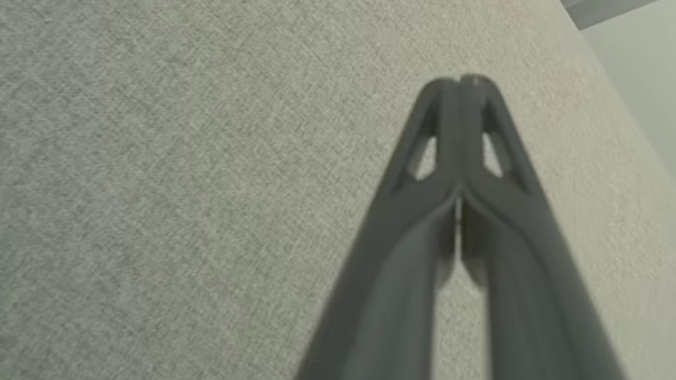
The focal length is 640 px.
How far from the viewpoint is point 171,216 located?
0.193 metres

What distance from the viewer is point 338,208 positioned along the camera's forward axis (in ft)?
0.768

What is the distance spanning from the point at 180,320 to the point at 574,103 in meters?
0.316

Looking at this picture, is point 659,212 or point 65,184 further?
point 659,212

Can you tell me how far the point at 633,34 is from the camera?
0.782 m

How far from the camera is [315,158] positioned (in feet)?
0.759

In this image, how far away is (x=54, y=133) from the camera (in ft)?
0.572

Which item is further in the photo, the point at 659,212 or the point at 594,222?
the point at 659,212

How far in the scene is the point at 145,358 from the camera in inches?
7.29

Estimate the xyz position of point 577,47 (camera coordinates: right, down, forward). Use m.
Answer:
(0.184, -0.107, 0.461)

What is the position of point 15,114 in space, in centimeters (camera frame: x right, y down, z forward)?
(-7.9, -1.9, 16.9)

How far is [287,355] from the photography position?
21.3cm

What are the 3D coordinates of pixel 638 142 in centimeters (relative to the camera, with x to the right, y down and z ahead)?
(25.3, -3.6, 50.9)

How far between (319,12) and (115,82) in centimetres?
8.9

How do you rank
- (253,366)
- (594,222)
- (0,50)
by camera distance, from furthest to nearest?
1. (594,222)
2. (253,366)
3. (0,50)

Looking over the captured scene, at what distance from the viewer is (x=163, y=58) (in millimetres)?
197

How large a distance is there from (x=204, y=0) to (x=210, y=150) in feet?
0.165

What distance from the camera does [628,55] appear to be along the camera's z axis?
809mm

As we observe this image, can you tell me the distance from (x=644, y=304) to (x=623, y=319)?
0.044 m

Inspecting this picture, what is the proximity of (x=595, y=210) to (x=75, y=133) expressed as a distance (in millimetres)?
312

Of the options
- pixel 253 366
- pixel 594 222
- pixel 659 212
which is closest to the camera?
pixel 253 366

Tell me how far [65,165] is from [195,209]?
0.124ft

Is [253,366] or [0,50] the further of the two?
[253,366]
